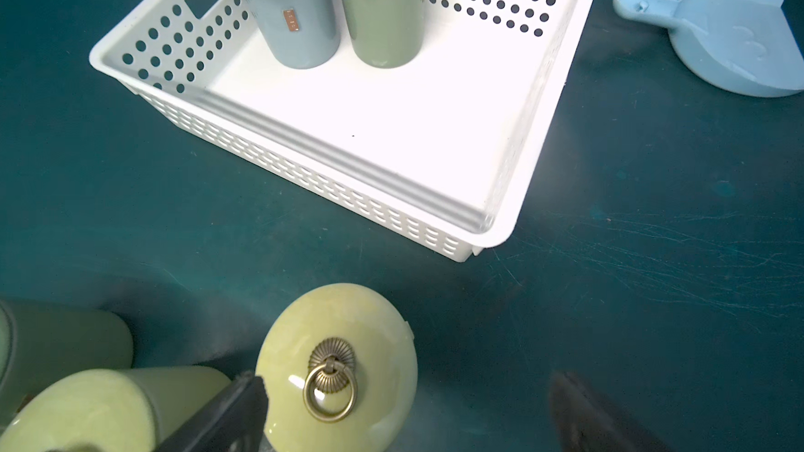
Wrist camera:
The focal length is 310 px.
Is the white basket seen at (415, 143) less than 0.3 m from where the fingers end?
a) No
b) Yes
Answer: b)
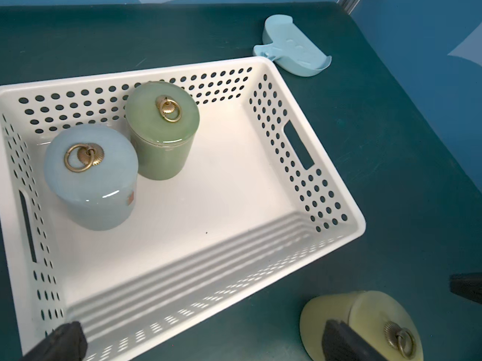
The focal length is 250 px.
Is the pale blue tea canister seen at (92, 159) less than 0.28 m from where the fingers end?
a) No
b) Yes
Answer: b)
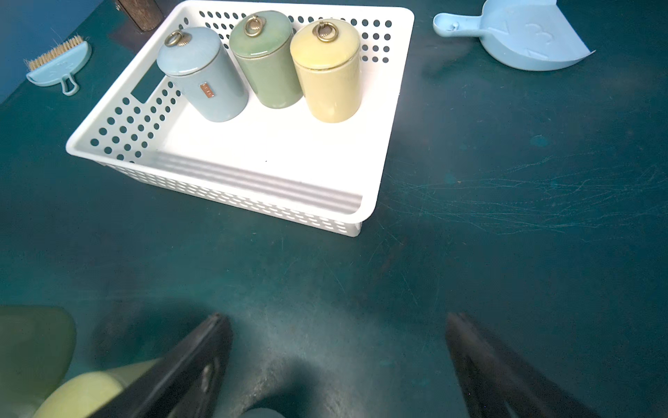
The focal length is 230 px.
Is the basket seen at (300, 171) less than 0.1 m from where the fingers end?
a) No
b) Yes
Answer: a)
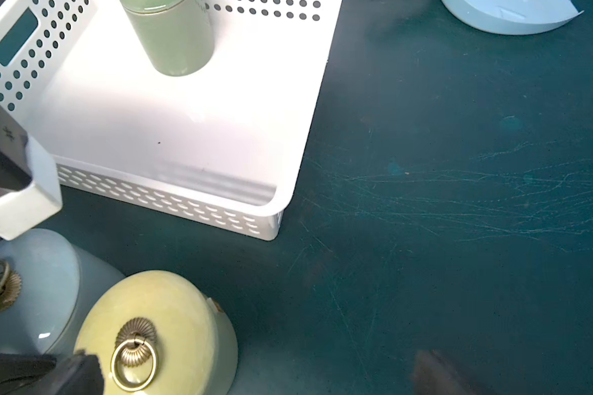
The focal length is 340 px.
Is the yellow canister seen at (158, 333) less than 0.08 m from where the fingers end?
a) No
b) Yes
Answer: a)
